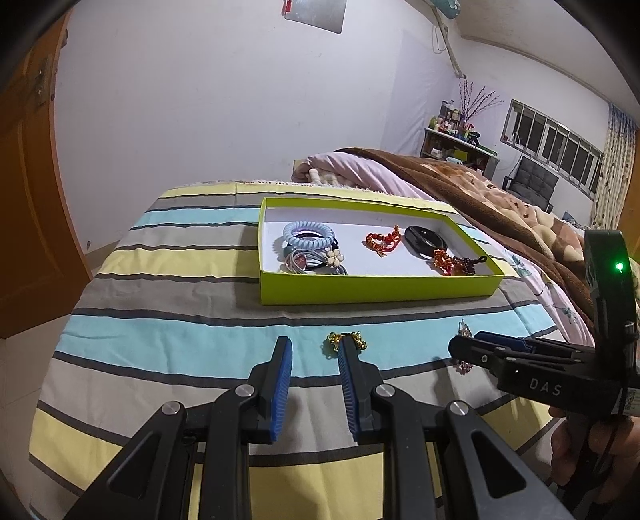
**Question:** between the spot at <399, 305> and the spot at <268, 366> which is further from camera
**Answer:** the spot at <399, 305>

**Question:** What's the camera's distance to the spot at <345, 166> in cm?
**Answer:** 64.7 cm

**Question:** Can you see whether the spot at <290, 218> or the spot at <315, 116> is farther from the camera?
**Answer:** the spot at <315, 116>

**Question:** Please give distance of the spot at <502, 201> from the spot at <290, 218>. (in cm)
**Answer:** 107.8 cm

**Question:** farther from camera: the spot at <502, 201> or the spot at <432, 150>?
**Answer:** the spot at <432, 150>

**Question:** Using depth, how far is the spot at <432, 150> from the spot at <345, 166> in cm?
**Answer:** 204.7 cm

